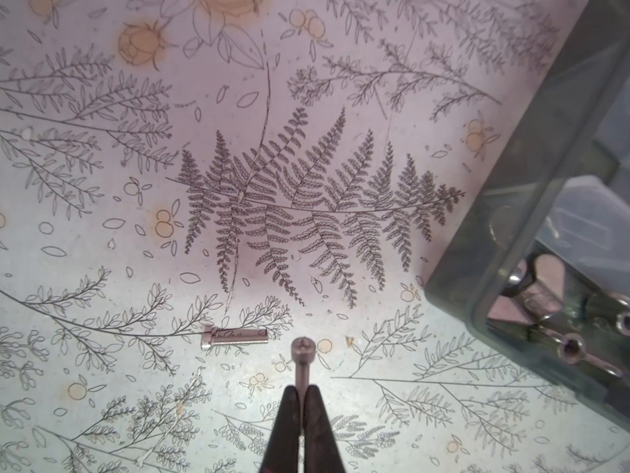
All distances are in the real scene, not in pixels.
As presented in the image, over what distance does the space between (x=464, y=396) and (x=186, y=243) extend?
0.188 m

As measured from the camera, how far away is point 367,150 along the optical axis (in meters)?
0.148

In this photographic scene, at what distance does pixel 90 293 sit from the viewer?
131 mm

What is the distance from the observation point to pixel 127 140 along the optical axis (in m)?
0.129

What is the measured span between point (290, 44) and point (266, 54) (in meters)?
0.014

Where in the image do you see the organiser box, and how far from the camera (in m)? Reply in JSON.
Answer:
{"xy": [549, 204], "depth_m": 0.106}

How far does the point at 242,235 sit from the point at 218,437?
109mm

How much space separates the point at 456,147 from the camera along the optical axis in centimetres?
15.5

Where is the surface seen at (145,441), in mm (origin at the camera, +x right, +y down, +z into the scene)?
(-95, 106, 140)

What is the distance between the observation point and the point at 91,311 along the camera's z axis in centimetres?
13.1

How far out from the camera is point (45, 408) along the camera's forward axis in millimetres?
131

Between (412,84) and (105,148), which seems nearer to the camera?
(105,148)

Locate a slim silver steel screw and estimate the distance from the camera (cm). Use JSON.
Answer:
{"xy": [302, 356], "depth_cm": 9.1}

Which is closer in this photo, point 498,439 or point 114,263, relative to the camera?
point 114,263

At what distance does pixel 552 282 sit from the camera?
15.2 centimetres

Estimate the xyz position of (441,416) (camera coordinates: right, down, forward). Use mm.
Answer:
(79, 106, 166)

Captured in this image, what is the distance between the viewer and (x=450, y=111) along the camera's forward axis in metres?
0.153

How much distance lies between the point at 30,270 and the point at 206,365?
0.098 metres
